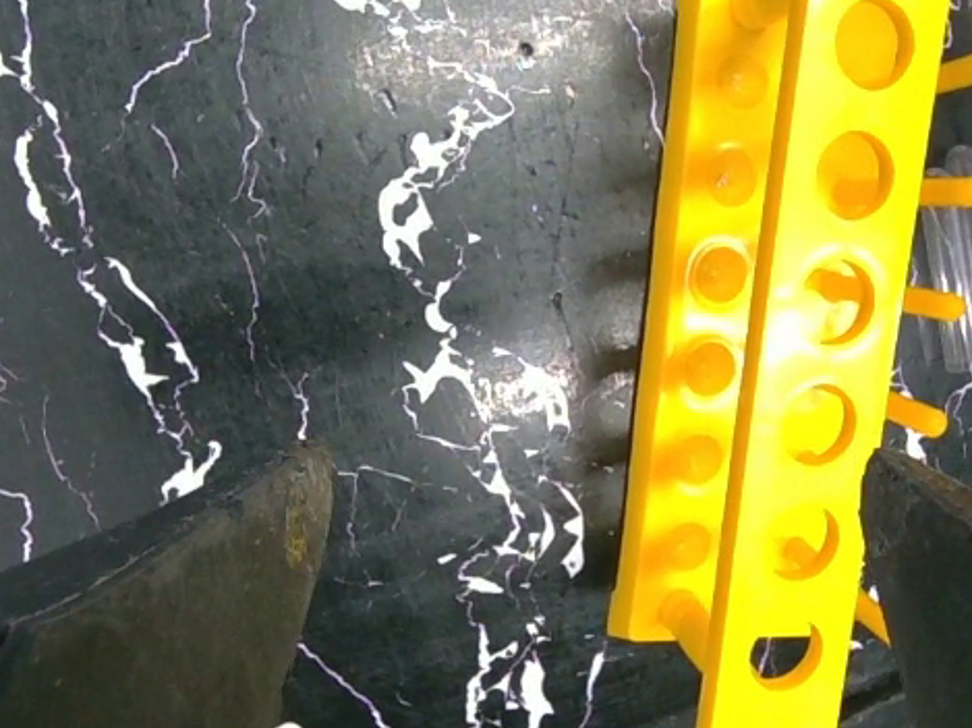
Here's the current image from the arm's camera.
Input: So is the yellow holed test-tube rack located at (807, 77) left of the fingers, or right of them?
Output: right
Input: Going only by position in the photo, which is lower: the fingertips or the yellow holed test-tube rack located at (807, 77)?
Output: the fingertips
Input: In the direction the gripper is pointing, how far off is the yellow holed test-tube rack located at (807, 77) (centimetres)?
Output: about 10.4 centimetres
